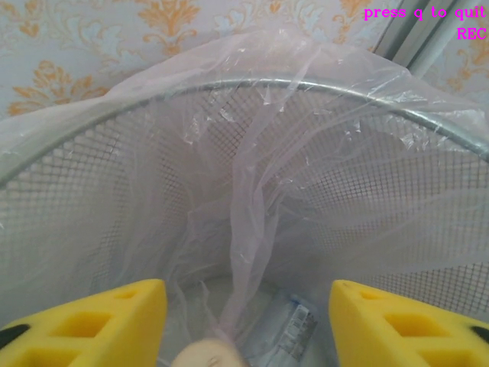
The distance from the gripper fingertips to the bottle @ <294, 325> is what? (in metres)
About 0.229 m

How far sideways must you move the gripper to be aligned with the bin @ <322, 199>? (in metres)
Right: 0.051 m

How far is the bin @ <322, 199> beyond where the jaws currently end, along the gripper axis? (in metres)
About 0.112 m

